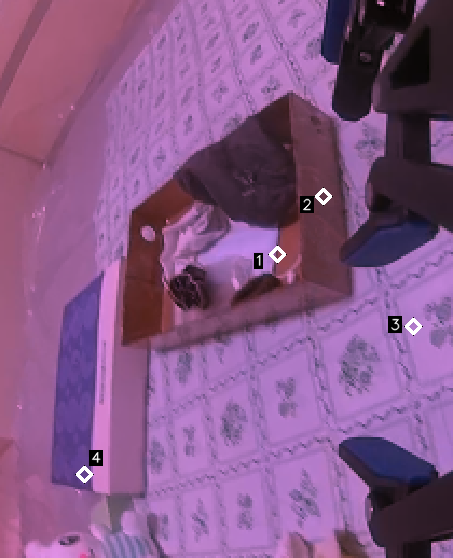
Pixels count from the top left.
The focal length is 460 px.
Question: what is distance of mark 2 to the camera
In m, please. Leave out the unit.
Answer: 0.421

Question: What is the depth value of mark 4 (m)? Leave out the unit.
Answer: 0.632

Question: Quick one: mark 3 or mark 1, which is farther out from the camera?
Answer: mark 1

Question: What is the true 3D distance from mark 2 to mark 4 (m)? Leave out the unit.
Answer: 0.530

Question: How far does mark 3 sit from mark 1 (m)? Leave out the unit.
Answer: 0.193

